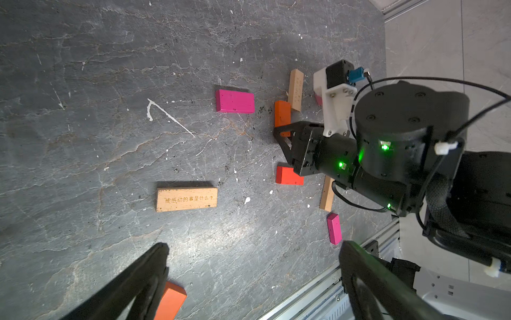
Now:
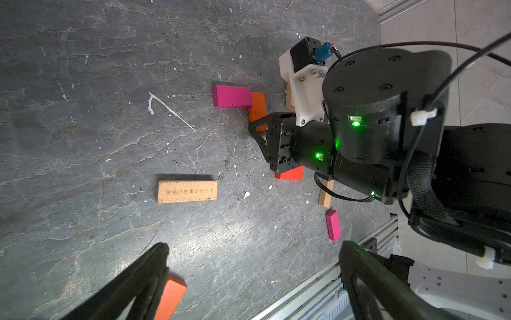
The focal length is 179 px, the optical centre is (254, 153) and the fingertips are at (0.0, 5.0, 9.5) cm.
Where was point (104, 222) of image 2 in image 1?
[102, 231]
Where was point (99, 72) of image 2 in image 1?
[96, 79]
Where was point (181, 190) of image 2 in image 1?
[180, 197]
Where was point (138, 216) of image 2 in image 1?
[137, 224]
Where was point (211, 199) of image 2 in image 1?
[211, 206]
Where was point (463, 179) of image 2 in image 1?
[472, 198]
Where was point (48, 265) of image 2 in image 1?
[46, 276]
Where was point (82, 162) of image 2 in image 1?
[79, 172]
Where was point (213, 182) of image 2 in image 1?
[213, 189]
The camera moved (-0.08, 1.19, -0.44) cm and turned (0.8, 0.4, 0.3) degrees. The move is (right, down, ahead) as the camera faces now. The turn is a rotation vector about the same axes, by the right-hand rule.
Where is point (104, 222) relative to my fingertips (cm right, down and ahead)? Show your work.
Match in image 1: (102, 231)
Lens distortion: small
With the camera's turn undone = (102, 231) rotated by (-0.8, -0.4, -0.3) degrees = (99, 235)
Disparity in y = 235 - 222 = 13 px
Pixels from centre = 235 - 153 = 82 px
Depth = (focal length × move down - pixels from centre × move ahead) / disparity = (179 × 1.19 - 82 × (-0.44)) / 13 = (213.01 - (-36.08)) / 13 = 249.09 / 13 = 19.2 cm
Right of the camera ≈ -16.2 cm
Down from the camera ≈ 7.0 cm
Offset = (right, down, depth) - fingertips = (-16.2, 7.0, 19.2) - (0.0, 5.0, 9.5) = (-16.2, 2.0, 9.7) cm
Between the fingers? no
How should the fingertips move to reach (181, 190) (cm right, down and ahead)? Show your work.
Match in image 1: (180, 197)
Lens distortion: small
With the camera's turn undone = (180, 197) rotated by (-0.8, -0.4, -0.3) degrees = (179, 200)
Disparity in y = 200 - 190 = 10 px
Pixels from centre = 200 - 153 = 47 px
Depth = (focal length × move down - pixels from centre × move ahead) / disparity = (179 × 1.19 - 47 × (-0.44)) / 10 = (213.01 - (-20.68)) / 10 = 233.69 / 10 = 23.4 cm
Right of the camera ≈ -9.6 cm
Down from the camera ≈ 4.5 cm
Offset = (right, down, depth) - fingertips = (-9.6, 4.5, 23.4) - (0.0, 5.0, 9.5) = (-9.6, -0.5, 13.9) cm
Between the fingers? no
